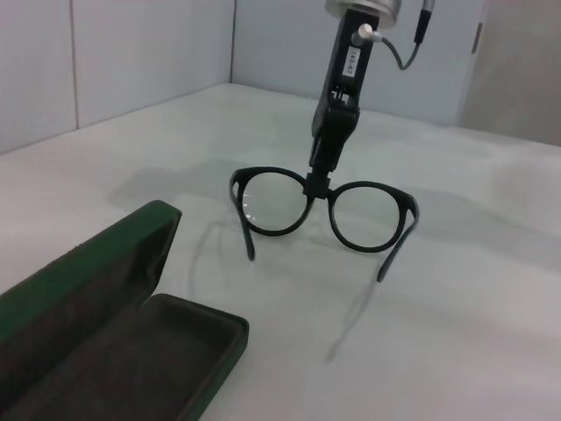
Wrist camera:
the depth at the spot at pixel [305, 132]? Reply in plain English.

The range from the camera to the spot at pixel [305, 132] is 72.3 cm.

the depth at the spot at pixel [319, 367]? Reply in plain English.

The range from the camera to the spot at pixel [319, 367] is 30.5 cm.

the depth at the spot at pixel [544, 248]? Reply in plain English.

The range from the camera to the spot at pixel [544, 248] is 47.8 cm.

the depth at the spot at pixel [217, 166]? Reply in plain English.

The range from the camera to the spot at pixel [217, 166] is 57.5 cm.

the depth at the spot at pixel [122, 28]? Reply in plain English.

The range from the camera to the spot at pixel [122, 28] is 64.3 cm.

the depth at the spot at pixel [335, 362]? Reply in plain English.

The range from the camera to the spot at pixel [335, 362] is 31.1 cm.

